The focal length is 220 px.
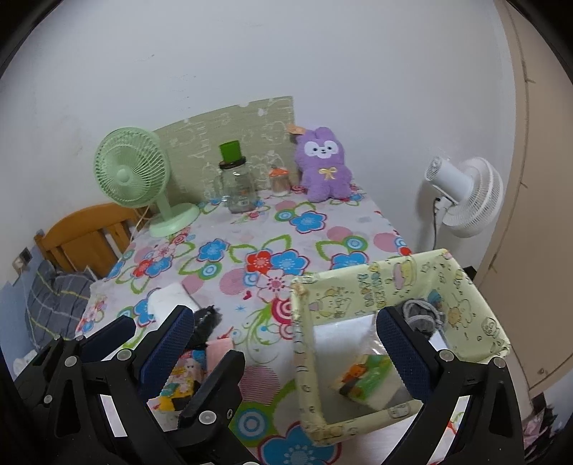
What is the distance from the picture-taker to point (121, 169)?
38.6 centimetres

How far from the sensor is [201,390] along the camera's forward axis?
7.4cm

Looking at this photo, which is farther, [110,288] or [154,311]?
[110,288]

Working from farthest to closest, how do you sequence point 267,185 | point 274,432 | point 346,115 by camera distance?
point 267,185 > point 346,115 > point 274,432

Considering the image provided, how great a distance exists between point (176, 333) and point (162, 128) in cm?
70.0

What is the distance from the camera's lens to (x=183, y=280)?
0.401 m

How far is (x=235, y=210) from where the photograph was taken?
0.581 m

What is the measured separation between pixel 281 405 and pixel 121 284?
44.7cm

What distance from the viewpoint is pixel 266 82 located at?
50.2 centimetres

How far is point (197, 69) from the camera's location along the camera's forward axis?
1.480ft

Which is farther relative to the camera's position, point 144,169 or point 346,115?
point 346,115

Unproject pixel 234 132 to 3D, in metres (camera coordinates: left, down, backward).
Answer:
(0.152, -0.337, -0.588)

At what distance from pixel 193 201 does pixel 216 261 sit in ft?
1.226

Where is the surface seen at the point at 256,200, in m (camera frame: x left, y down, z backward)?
(0.077, -0.124, -0.599)

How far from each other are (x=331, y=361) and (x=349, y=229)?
29.2cm

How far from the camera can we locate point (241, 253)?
442mm

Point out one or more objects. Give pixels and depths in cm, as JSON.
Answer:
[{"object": "yellow fabric bin", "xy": [358, 290], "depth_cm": 23.4}, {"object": "green packet", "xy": [369, 376], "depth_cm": 16.5}, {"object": "purple plush rabbit", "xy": [324, 165], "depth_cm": 53.8}, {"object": "flower-patterned table", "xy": [251, 229], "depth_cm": 51.2}]

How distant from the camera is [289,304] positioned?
323 mm
